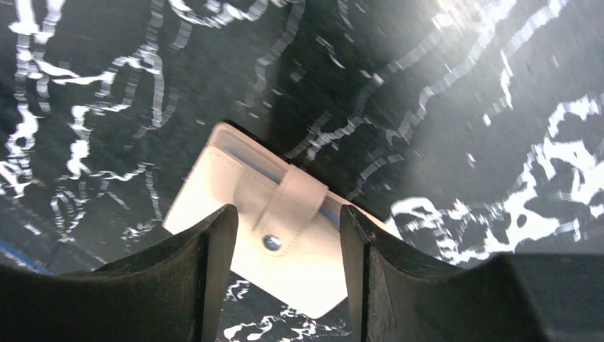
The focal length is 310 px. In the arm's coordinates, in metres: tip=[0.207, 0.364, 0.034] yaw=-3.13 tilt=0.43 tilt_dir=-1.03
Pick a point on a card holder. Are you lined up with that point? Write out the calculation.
Card holder: pixel (288, 249)
Going straight down, the gripper lands at: (286, 210)
Gap right in the image ≈ 0.000 m
Gap up in the image ≈ -0.025 m
Image right, in the arm's axes = (cos(yaw), sin(yaw)) = (cos(-3.13), sin(-3.13)) = (-1.000, -0.012)
Image up, in the arm's axes = (-sin(yaw), cos(yaw)) = (0.012, -1.000)
Move = gap right * image right + gap up * image up = 0.000 * (-1.000, -0.012) + (-0.025) * (0.012, -1.000) = (0.000, 0.025) m
New position = tip + move = (0.207, 0.364) + (0.000, 0.025) = (0.207, 0.389) m
Length of the move = sqrt(0.000^2 + 0.025^2) = 0.025 m
Lined up (within 0.02 m)? 0.025 >= 0.02, so no
